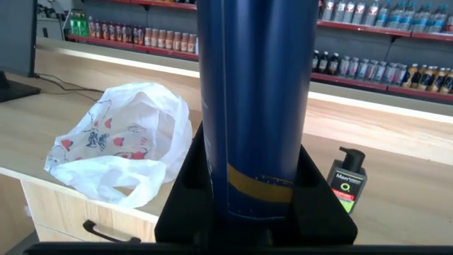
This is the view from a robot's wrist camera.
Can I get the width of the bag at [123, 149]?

29.3 centimetres

